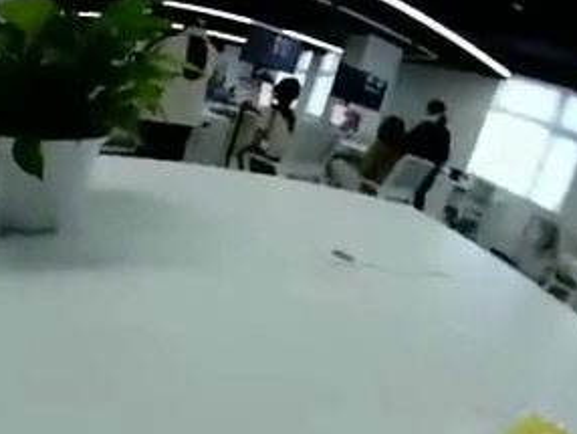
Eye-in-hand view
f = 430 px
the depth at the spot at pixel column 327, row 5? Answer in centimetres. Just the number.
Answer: 519.5
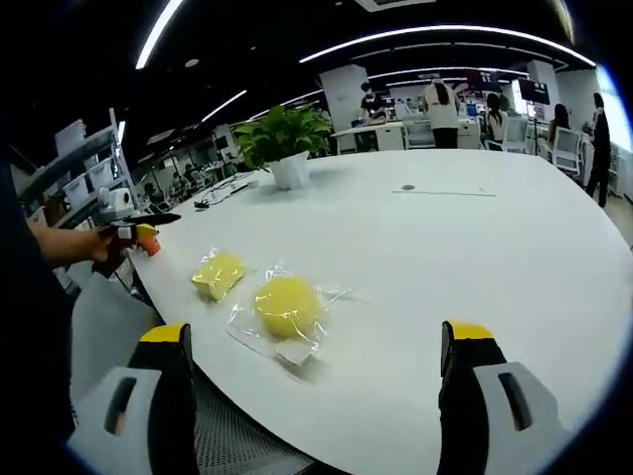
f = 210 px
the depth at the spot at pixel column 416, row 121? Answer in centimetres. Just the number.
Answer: 247.6
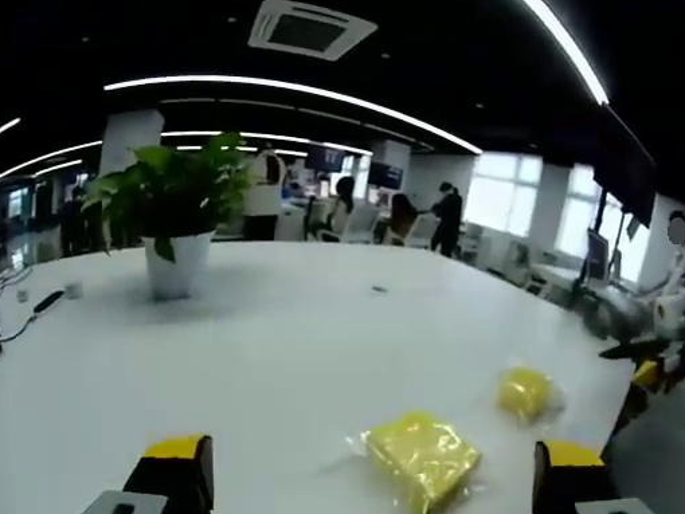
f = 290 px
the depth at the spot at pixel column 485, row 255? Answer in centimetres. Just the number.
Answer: 430.1
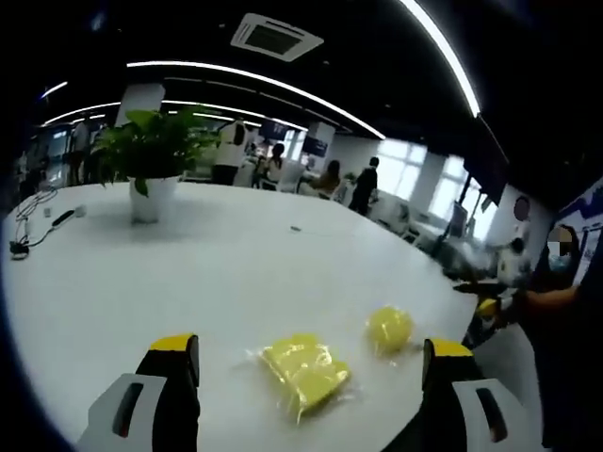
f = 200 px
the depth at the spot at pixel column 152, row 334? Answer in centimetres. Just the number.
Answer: 17.6
